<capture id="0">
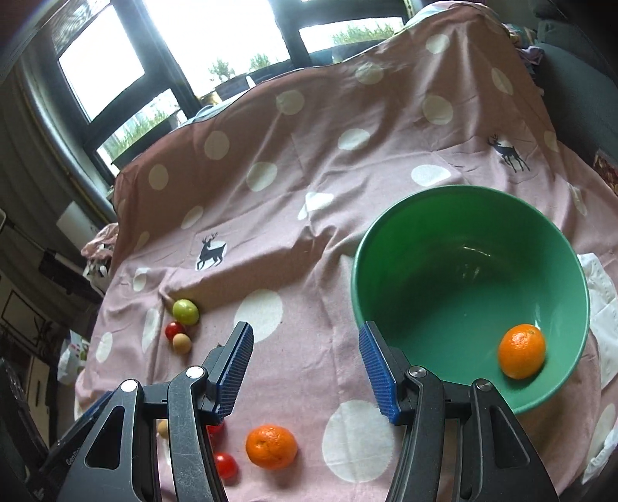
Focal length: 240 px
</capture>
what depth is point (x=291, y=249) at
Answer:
~28.3 centimeters.
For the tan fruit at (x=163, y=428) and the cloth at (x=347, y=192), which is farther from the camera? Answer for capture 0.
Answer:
The cloth.
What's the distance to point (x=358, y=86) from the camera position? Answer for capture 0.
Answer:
~41.0 centimeters.
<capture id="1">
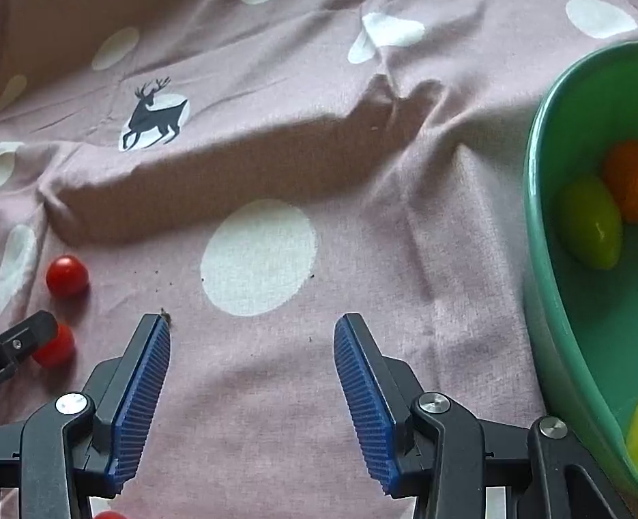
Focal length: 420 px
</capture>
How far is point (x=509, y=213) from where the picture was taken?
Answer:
~17.7 centimeters.
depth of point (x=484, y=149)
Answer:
~19.1 centimeters.
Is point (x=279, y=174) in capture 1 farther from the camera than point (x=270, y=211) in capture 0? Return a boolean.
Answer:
False
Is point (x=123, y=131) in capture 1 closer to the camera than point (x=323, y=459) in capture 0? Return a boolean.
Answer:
False
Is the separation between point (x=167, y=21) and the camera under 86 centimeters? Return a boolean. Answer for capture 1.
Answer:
True
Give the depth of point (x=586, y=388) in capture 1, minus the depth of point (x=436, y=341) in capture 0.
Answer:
-9.7 centimeters.
